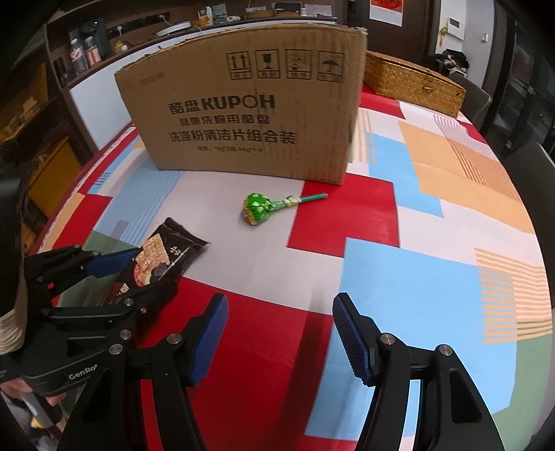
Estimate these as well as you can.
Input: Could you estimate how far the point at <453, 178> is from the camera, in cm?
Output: The point at <453, 178> appears at a camera distance of 21.3 centimetres.
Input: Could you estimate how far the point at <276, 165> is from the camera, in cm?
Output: The point at <276, 165> appears at a camera distance of 19.9 centimetres.
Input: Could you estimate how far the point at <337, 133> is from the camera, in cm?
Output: The point at <337, 133> appears at a camera distance of 15.1 centimetres.
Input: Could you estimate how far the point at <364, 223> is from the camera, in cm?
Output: The point at <364, 223> appears at a camera distance of 18.0 centimetres.
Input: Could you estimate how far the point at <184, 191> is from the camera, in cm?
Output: The point at <184, 191> appears at a camera distance of 21.5 centimetres.
